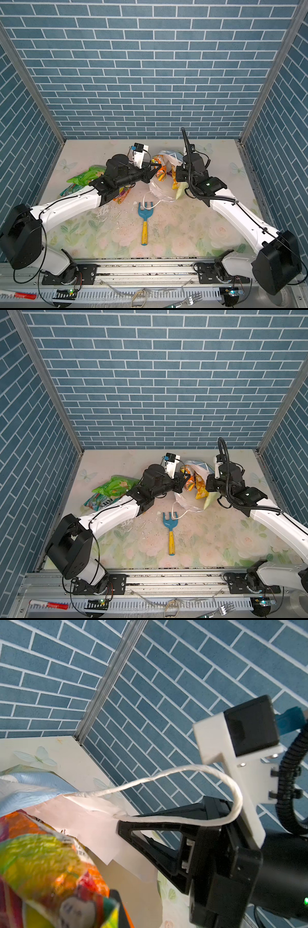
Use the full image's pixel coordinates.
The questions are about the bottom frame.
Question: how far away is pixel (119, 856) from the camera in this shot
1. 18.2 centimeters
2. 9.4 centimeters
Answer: 1. 18.2 centimeters

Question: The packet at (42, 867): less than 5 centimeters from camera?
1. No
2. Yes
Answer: 1. No

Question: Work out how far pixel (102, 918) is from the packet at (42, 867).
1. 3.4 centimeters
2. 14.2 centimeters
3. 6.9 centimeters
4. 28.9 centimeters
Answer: 1. 3.4 centimeters

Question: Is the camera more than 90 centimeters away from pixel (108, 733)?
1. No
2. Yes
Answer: 1. No

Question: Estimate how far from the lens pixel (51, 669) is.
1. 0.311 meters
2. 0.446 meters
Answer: 2. 0.446 meters

